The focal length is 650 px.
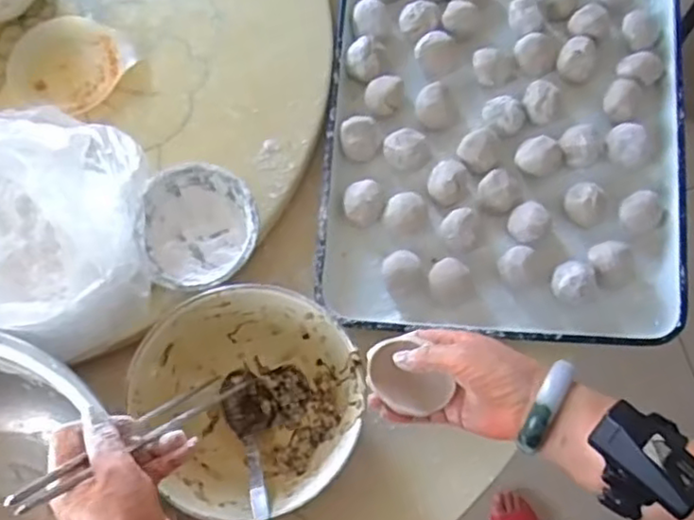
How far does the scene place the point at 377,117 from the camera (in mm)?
729

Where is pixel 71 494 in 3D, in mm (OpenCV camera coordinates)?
(-169, 146, 402)

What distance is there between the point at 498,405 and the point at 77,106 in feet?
1.737

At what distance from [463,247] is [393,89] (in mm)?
181

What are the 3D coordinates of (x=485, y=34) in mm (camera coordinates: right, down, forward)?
(154, -241, 739)

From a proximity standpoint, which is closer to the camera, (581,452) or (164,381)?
(581,452)

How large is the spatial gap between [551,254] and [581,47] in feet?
0.724

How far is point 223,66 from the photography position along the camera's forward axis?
0.722 meters

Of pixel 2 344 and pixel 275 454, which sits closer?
pixel 2 344

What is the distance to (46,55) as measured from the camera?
732 mm

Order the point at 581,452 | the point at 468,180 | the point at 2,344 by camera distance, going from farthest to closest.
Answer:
the point at 468,180, the point at 2,344, the point at 581,452

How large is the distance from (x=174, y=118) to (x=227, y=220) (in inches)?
5.05

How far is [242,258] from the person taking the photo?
2.013 ft

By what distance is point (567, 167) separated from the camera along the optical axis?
68.1 cm

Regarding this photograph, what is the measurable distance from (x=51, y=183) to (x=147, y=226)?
0.112 metres

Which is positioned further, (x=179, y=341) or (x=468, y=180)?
(x=468, y=180)

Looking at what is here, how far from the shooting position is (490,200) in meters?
0.655

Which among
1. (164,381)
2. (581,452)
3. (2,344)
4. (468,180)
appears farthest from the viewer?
(468,180)

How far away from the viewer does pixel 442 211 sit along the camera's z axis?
2.200 feet

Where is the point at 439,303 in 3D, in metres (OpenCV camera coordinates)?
(0.093, 0.044, 0.638)

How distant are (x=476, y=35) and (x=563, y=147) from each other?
16.1cm

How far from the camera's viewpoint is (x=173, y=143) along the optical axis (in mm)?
694

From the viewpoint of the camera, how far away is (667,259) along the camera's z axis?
2.098ft
